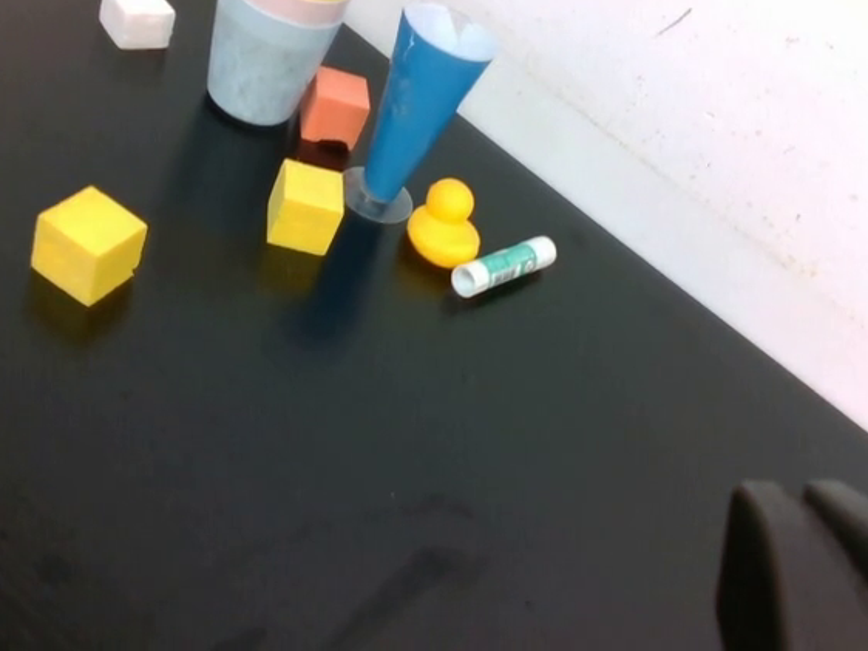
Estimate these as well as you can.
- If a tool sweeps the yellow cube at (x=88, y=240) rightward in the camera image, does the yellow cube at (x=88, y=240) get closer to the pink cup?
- yes
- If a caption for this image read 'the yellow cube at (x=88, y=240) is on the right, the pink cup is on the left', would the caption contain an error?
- yes
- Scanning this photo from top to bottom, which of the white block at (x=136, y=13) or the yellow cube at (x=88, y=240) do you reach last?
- the yellow cube
